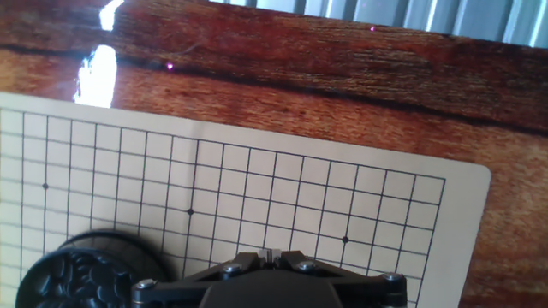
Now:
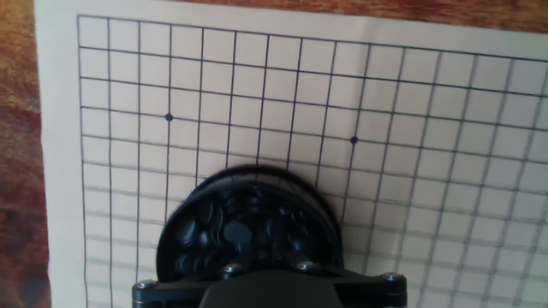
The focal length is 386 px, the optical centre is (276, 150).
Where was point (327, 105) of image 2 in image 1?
[168, 183]
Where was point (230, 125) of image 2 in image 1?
[93, 195]
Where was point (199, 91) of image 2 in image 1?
[69, 167]
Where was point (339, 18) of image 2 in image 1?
[174, 119]
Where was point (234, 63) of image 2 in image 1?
[95, 147]
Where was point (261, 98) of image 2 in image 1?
[117, 175]
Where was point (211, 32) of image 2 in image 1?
[78, 124]
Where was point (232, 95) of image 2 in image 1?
[94, 172]
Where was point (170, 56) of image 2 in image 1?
[47, 140]
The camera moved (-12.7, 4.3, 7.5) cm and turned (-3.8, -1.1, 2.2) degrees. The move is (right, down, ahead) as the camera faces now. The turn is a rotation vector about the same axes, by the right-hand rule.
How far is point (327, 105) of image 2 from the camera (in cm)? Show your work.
Match in image 1: (168, 183)
Lens distortion: small
With the camera's turn undone = (168, 183) rotated by (3.8, 1.1, -2.2) degrees = (177, 161)
Parallax in x = 177 − 327 = -150 px
Pixels from centre = 177 − 276 = -99 px
Depth = (focal length × move right − pixels from centre × move ahead) / parallax = (386 × (-12.7) − (-99) × 7.5) / (-150) = (-4902.2 − (-742.5)) / (-150) = -4159.7 / (-150) = 27.7 cm
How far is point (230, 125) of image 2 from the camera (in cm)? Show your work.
Match in image 1: (93, 195)
Lens distortion: small
With the camera's turn undone = (93, 195) rotated by (3.8, 1.1, -2.2) degrees = (104, 176)
Parallax in x = 104 − 230 = -126 px
Pixels from centre = 104 − 276 = -172 px
Depth = (focal length × move right − pixels from centre × move ahead) / parallax = (386 × (-12.7) − (-172) × 7.5) / (-126) = (-4902.2 − (-1290)) / (-126) = -3612.2 / (-126) = 28.7 cm
